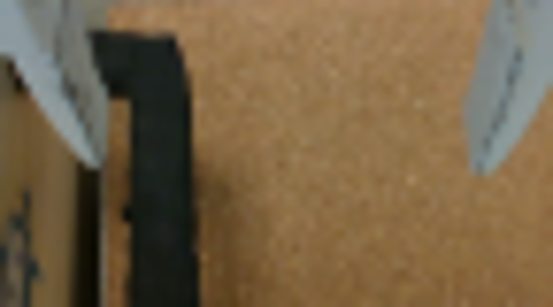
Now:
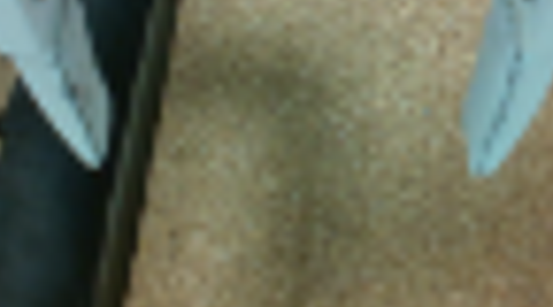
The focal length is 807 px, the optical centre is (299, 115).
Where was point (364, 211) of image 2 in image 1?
[271, 272]
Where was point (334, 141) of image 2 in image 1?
[241, 227]
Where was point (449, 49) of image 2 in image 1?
[309, 159]
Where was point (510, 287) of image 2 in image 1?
out of view
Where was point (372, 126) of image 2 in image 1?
[266, 214]
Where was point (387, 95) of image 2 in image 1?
[273, 192]
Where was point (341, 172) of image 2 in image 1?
[250, 247]
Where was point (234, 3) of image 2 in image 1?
hidden
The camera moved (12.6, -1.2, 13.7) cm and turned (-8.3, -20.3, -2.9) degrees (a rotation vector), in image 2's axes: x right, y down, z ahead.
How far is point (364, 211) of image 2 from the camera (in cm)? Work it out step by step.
Same point in image 1: (271, 272)
Lens distortion: small
Without the rotation = (271, 272) rotated by (8.3, 20.3, 2.9) degrees = (559, 163)
Disparity in x = 559 - 364 = 195 px
Pixels from centre = 559 - 299 = 260 px
Depth = (focal length × move right - pixels from centre × move ahead) / disparity = (807 × 12.6 - 260 × 13.7) / 195 = (10168.2 - 3562) / 195 = 6606.2 / 195 = 33.9 cm
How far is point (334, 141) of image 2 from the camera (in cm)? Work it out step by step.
Same point in image 1: (241, 227)
Lens distortion: small
Without the rotation = (241, 227) rotated by (8.3, 20.3, 2.9) degrees = (530, 114)
Disparity in x = 530 - 334 = 196 px
Pixels from centre = 530 - 299 = 231 px
Depth = (focal length × move right - pixels from centre × move ahead) / disparity = (807 × 12.6 - 231 × 13.7) / 196 = (10168.2 - 3164.7) / 196 = 7003.5 / 196 = 35.7 cm
